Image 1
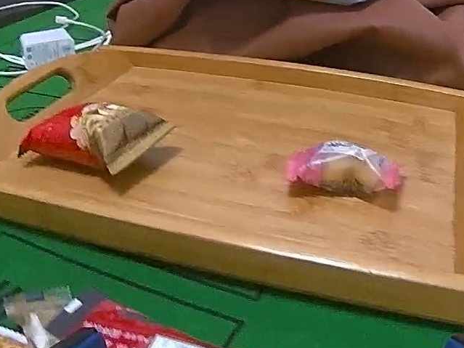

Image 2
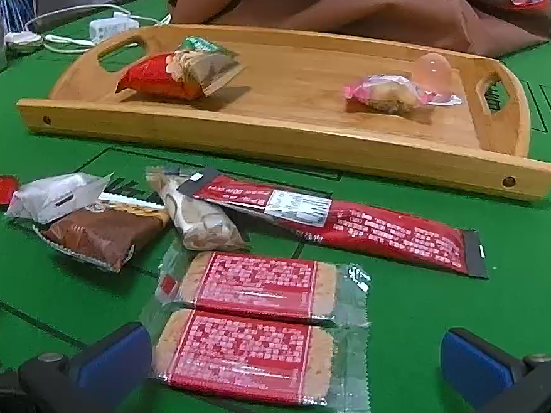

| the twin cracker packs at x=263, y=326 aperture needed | 88 mm |
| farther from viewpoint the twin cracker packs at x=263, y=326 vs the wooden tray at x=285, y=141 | the wooden tray |
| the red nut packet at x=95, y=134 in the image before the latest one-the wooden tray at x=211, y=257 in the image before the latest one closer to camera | the wooden tray |
